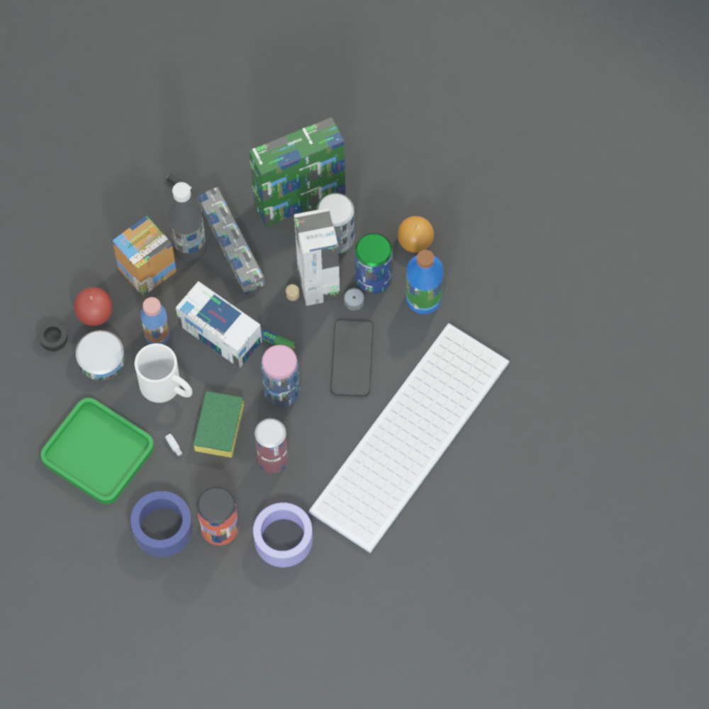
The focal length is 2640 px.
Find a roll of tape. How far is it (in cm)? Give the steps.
Position in the image: (157, 503)
Endpoints: (155, 492), (167, 555)
Apparent size = √((167 − 155)² + (555 − 492)²) = 64 px
Physical size ≈ 11.2 cm
Depth = focal length × physical size / apparent size = 2640 × 11.2 / 64 = 462.0 cm
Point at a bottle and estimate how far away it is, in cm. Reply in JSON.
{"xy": [154, 322], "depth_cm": 464.9}
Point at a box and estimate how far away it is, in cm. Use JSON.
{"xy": [144, 255], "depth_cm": 467.5}
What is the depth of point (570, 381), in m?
4.703
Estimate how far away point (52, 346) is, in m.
4.717
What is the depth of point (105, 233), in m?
4.826
